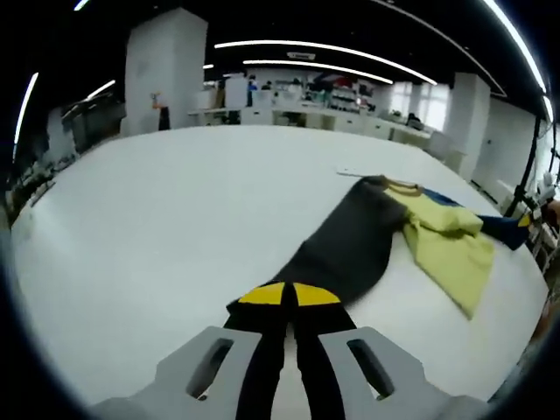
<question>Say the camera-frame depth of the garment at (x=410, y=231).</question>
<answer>25.4 centimeters</answer>
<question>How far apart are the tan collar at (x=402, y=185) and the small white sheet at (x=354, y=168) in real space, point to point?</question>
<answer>14.5 centimeters</answer>
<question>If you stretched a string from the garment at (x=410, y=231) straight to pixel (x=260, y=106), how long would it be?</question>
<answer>226.9 centimeters</answer>
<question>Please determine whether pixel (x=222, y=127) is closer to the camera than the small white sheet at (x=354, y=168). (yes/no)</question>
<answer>no</answer>
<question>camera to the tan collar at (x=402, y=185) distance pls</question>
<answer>42.4 centimeters</answer>
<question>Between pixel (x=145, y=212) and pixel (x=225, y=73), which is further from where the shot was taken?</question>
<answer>pixel (x=225, y=73)</answer>
